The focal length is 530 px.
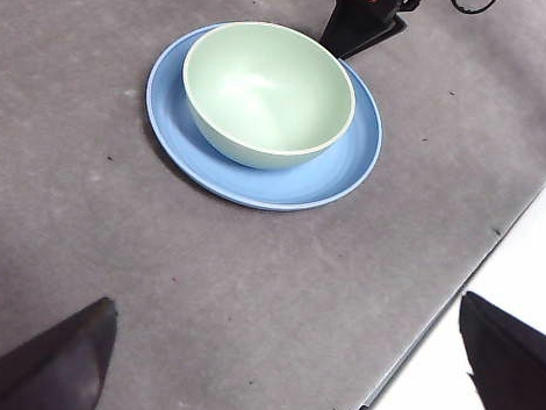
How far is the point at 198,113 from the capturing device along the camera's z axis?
0.386m

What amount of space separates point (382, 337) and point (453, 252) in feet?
0.345

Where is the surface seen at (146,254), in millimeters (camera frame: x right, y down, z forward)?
(-88, 35, 373)

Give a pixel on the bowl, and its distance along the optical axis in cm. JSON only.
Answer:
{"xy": [267, 90], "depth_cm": 47.1}

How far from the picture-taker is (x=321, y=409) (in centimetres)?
34.8

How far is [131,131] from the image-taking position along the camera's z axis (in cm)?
42.4

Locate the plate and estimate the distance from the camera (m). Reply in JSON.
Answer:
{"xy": [258, 188], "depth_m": 0.414}

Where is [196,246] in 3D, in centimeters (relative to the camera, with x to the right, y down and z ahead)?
(-5.5, 3.0, 38.6)

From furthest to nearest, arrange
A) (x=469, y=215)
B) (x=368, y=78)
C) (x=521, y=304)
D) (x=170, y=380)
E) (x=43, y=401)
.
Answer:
(x=368, y=78) > (x=469, y=215) > (x=521, y=304) > (x=170, y=380) > (x=43, y=401)

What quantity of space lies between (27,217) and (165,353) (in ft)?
0.437

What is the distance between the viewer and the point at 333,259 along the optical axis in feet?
1.337

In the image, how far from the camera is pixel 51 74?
434 mm

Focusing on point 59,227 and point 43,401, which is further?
point 59,227

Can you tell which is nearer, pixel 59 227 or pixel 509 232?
pixel 59 227

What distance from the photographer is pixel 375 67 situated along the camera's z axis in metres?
0.535

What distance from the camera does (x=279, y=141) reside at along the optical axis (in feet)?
1.468

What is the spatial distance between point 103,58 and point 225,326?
25.6 centimetres

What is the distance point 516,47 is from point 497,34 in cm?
2.6

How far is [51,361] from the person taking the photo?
96mm
